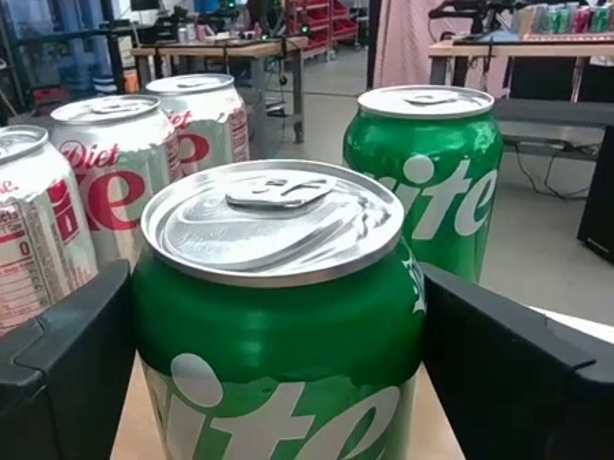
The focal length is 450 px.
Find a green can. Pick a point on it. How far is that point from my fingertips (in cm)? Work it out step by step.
Where the fingertips would meet: pixel (287, 283), depth ≈ 10.9 cm
Green can: pixel (275, 326), depth ≈ 7.3 cm
Forward = object depth - fingertip depth = 7.3 - 10.9 = -3.6 cm
Right of the fingertips ≈ -0.5 cm
Down from the fingertips ≈ 0.1 cm
Distance = √(forward² + right² + down²) = √((-3.6)² + (-0.5)² + 0.1²) = 3.6 cm
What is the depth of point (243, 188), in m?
0.093
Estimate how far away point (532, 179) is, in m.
2.457
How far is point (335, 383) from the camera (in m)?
0.075
